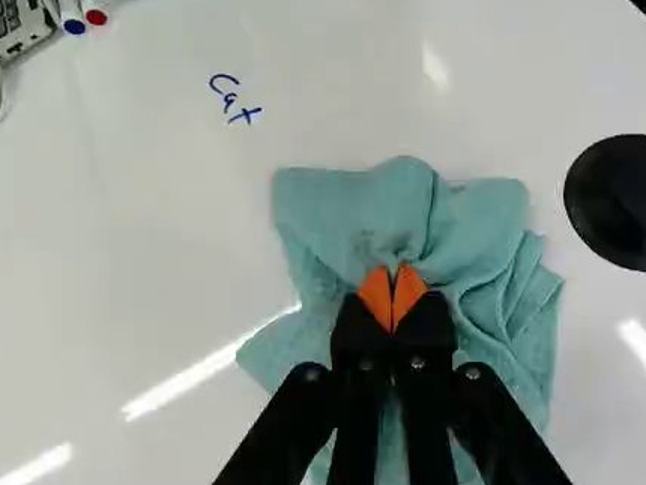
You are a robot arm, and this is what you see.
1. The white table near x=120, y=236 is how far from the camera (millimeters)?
292 millimeters
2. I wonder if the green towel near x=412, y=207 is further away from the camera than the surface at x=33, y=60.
no
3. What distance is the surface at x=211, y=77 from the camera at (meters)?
0.304 meters
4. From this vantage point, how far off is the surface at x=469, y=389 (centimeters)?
11.5 centimeters
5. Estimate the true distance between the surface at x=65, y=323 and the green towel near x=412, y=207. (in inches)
10.1 inches
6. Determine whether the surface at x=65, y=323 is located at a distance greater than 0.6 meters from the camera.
no
